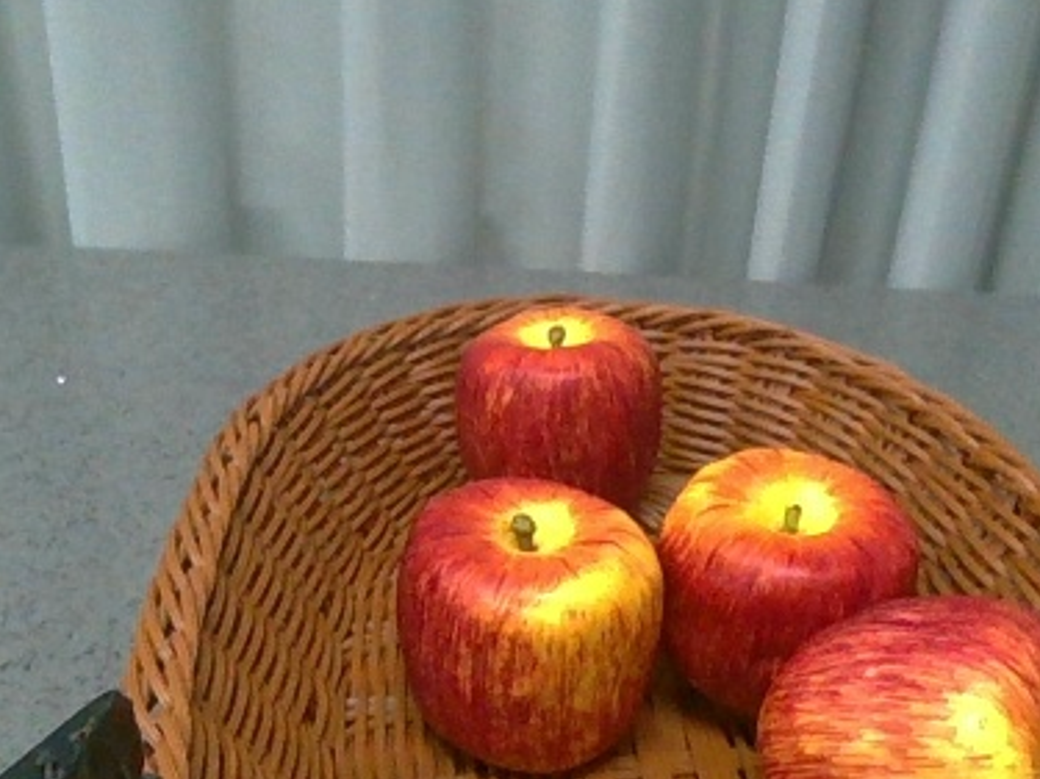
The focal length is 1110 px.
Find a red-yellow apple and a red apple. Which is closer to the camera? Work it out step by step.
Red-yellow apple: pixel (913, 724), depth ~ 21.7 cm
Red apple: pixel (531, 580), depth ~ 26.4 cm
Depths: 21.7 < 26.4
Answer: red-yellow apple
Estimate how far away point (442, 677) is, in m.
0.272
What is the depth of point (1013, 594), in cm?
30.4
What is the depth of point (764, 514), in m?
0.278
